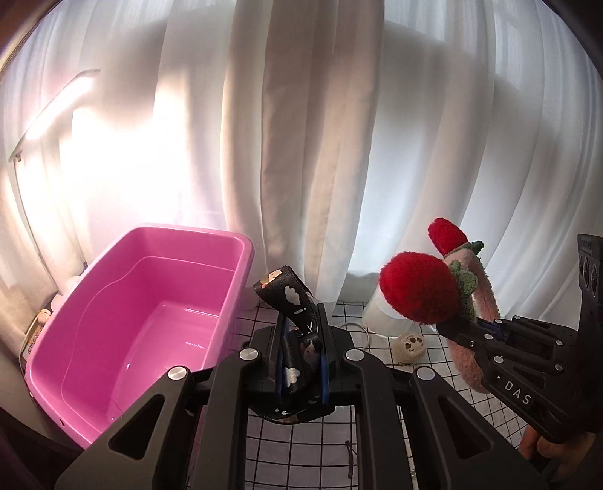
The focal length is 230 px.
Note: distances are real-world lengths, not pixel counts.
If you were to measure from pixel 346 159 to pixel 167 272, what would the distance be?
14.66 inches

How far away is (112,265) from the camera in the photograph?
0.942 ft

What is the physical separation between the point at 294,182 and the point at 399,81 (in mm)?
231

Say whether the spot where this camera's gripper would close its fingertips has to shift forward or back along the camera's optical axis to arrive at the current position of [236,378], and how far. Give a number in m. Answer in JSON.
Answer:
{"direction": "back", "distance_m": 0.065}

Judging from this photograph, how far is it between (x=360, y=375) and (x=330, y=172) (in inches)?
11.03

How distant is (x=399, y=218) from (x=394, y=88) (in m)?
0.229

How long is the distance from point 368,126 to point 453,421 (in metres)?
0.285

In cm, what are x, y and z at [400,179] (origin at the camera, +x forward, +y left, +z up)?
(34.8, -16.4, 12.0)

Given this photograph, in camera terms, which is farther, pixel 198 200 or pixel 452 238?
pixel 198 200

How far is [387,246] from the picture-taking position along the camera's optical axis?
43.1 cm

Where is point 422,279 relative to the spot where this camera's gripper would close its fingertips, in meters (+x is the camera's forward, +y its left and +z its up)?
(0.004, -0.078, 0.017)

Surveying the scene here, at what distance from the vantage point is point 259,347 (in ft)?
0.288

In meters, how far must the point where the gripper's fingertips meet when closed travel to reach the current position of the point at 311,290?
0.293

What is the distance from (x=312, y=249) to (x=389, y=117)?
0.247 meters

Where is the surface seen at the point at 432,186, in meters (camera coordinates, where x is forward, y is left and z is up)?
(0.277, -0.183, 0.092)

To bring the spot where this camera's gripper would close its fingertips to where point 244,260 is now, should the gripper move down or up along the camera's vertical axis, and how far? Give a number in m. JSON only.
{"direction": "up", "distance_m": 0.023}

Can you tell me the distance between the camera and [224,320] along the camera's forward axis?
0.224m

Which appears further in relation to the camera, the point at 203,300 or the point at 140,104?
the point at 203,300

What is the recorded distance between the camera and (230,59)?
20.1 cm

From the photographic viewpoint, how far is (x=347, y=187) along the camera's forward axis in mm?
293

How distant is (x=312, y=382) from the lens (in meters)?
0.082

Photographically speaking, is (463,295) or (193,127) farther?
(193,127)

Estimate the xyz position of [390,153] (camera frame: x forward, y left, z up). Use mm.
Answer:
(321, -140, 155)

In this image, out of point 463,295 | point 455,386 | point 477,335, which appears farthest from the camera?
point 455,386

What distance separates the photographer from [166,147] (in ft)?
0.907

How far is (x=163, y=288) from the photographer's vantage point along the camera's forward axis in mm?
412

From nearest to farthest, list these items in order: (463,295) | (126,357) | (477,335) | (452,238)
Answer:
(477,335) < (463,295) < (452,238) < (126,357)
